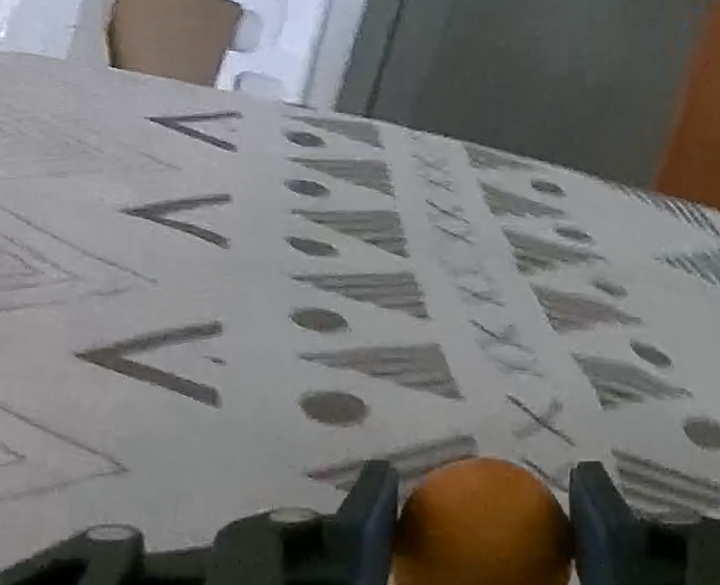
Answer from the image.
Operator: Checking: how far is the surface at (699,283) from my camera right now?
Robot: 37cm
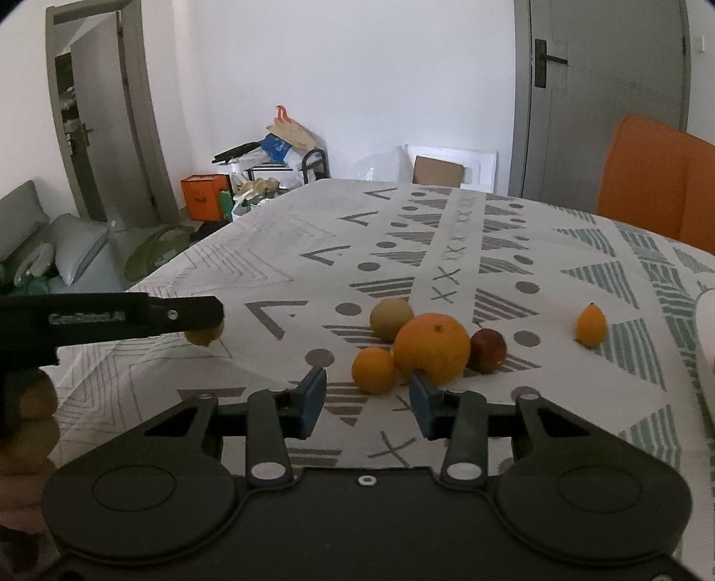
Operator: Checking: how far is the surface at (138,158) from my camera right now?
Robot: 199cm
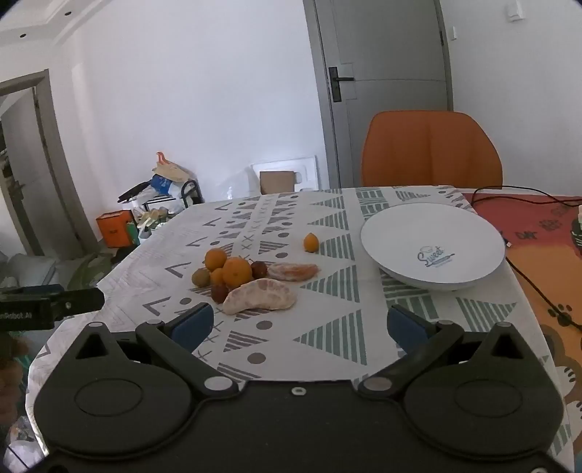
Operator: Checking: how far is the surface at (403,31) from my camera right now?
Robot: 124cm
